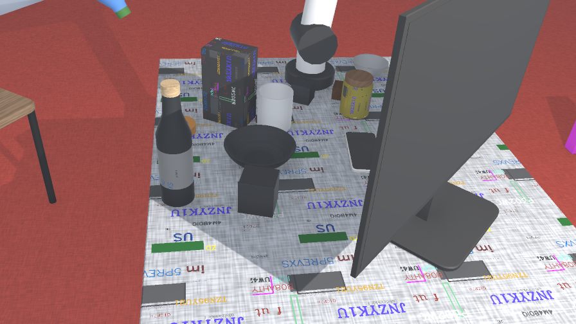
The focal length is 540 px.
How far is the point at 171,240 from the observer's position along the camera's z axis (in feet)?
2.963

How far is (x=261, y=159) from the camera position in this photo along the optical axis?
109.7 cm

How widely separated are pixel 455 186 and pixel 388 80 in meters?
0.552

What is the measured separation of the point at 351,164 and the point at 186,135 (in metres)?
0.361

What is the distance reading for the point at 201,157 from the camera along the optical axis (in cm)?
109.7

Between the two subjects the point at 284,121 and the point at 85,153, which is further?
the point at 85,153

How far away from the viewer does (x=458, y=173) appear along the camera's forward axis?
110.7cm

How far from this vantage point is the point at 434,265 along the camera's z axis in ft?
2.915

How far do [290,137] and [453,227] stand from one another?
0.361m

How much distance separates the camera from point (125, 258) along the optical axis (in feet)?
6.553

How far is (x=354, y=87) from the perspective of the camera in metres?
1.206

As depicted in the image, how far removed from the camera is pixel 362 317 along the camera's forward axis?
0.798 meters

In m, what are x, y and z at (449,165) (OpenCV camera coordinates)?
(0.263, 0.006, 0.890)

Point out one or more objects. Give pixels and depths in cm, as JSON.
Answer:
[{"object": "box", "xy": [258, 191], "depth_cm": 93.3}, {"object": "cube", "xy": [303, 90], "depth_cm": 127.6}, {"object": "bowl", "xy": [260, 146], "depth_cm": 113.1}]

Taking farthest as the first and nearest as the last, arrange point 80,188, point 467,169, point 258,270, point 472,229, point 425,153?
1. point 80,188
2. point 467,169
3. point 472,229
4. point 258,270
5. point 425,153

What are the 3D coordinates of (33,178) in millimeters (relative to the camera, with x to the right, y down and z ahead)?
(-1096, 70, 2339)

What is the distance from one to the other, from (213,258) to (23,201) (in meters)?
1.648

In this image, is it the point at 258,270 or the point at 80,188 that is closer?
the point at 258,270
